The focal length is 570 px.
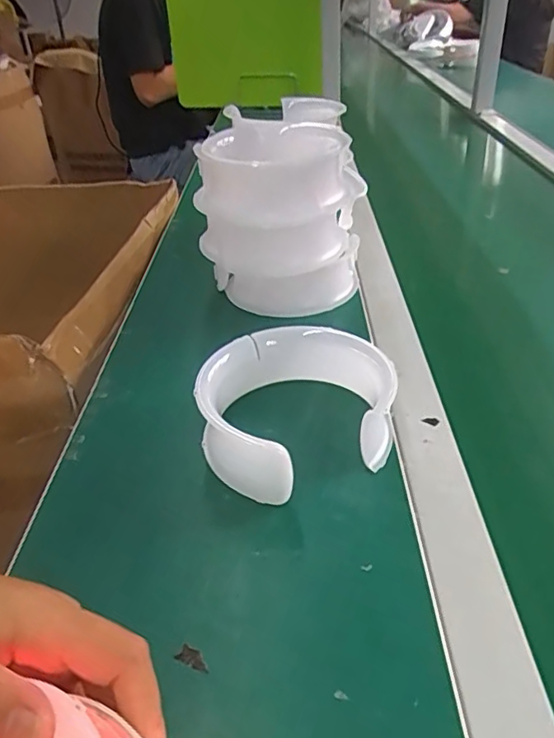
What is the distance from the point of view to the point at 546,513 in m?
0.368

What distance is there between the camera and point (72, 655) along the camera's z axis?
21.7 cm

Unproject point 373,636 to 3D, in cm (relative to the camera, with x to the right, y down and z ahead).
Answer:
(5.0, 14.0, 29.9)

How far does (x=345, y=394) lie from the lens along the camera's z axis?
46.9cm

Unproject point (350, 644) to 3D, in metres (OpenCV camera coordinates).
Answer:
(0.038, 0.143, 0.295)

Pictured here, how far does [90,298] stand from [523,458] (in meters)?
0.444

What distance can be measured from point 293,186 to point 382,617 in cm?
34.8

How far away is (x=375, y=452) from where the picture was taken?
1.299 feet

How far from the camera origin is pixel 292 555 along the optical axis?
344 mm

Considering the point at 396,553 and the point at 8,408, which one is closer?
the point at 396,553

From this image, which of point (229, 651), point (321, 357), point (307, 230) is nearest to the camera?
point (229, 651)

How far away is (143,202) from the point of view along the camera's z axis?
0.952 metres

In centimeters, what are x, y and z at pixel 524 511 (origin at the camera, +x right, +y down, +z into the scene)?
(16.2, 9.4, 37.2)

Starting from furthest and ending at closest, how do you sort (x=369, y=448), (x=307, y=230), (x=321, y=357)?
(x=307, y=230), (x=321, y=357), (x=369, y=448)

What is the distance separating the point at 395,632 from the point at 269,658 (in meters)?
0.067

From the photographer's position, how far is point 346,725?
0.263 m

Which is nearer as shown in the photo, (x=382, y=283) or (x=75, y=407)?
(x=75, y=407)

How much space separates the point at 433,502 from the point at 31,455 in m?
0.399

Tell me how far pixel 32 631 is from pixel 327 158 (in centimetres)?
44.0

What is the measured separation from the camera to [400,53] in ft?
8.392

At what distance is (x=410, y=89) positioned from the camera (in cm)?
240.1

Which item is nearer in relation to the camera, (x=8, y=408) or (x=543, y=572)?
(x=543, y=572)

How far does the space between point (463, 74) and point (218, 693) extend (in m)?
2.156
